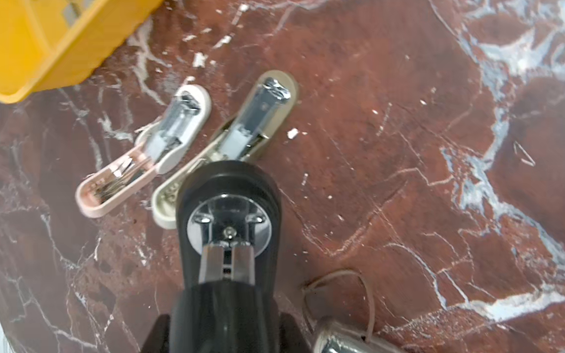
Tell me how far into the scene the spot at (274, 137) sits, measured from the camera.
0.220 m
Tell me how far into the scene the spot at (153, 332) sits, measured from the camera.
0.085 m
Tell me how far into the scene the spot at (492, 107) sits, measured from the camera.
0.177 m
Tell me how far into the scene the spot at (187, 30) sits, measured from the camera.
0.222 m
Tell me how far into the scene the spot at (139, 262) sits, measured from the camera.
0.300 m
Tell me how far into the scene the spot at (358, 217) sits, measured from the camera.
0.216 m
